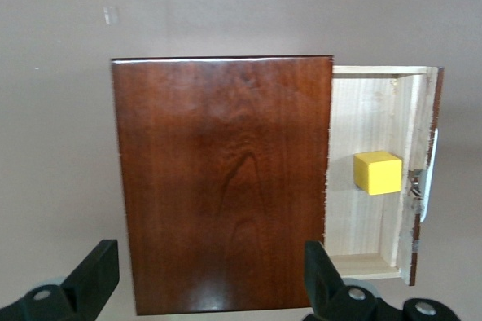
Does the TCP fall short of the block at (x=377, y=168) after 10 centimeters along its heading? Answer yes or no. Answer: Yes
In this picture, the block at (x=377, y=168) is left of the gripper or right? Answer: right
